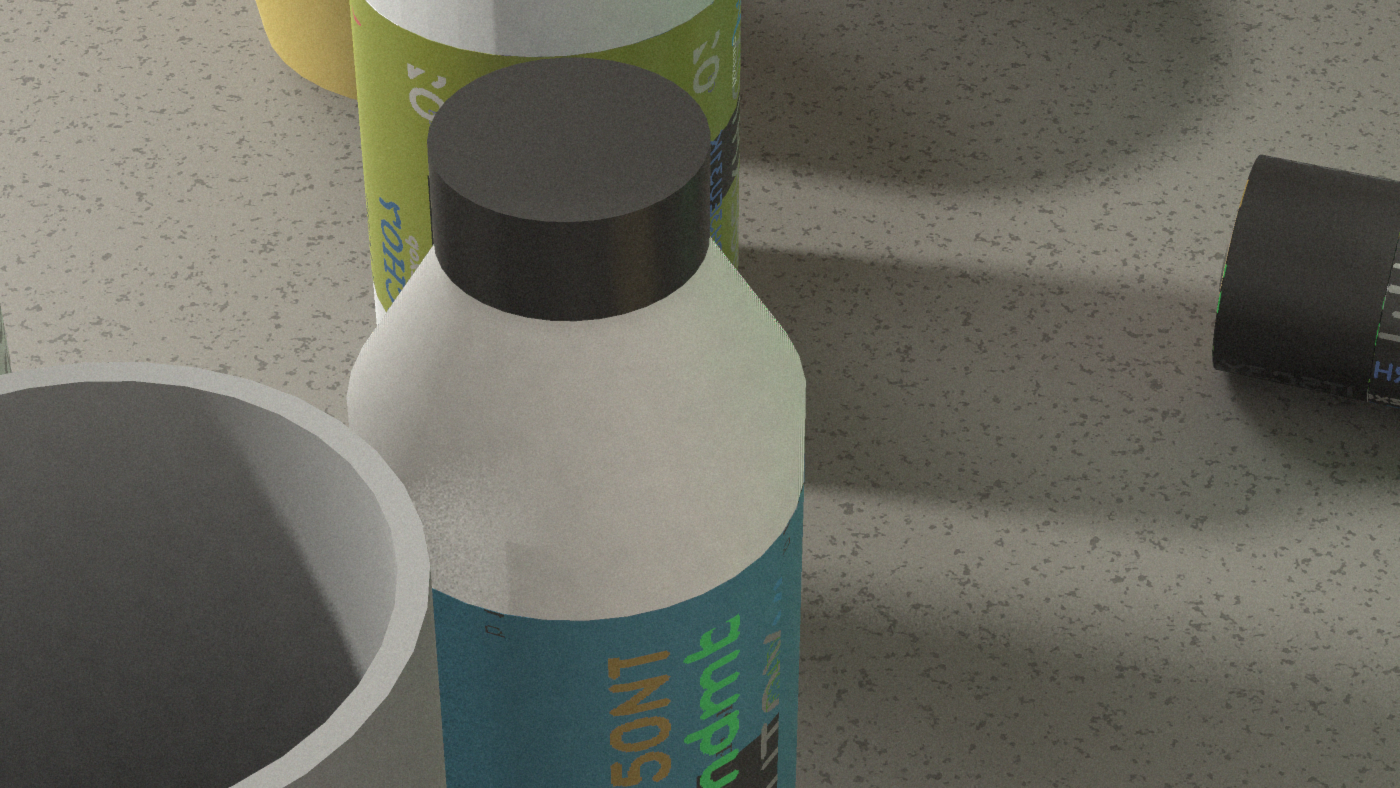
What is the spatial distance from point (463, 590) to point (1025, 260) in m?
0.182

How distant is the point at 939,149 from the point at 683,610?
0.196m

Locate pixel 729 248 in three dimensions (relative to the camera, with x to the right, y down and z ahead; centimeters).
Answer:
(0.4, -2.1, 47.2)

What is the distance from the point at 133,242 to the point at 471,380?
18.5cm

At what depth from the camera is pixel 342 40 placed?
0.533 m

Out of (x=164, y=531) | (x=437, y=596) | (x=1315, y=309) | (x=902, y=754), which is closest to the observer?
(x=164, y=531)

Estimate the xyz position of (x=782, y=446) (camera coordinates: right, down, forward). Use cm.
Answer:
(0.9, 0.6, 35.3)

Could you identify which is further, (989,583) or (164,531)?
(989,583)

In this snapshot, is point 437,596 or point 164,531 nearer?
point 164,531

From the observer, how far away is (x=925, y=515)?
0.463 meters

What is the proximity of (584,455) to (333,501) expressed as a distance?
3.6 centimetres

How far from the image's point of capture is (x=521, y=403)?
34.0 cm

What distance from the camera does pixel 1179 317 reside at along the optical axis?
1.634 ft

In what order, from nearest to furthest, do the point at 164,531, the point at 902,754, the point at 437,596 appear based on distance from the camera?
the point at 164,531, the point at 437,596, the point at 902,754

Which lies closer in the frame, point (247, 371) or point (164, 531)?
point (164, 531)

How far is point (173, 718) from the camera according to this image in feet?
1.138

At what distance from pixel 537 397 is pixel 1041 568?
0.441 ft

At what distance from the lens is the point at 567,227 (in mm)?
328

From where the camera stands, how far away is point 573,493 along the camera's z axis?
0.341m

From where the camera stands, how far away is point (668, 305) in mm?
341

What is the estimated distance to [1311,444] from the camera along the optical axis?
47.5cm

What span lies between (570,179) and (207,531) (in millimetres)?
52

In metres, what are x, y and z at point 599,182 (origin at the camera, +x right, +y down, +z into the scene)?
(-0.010, -0.022, 0.333)
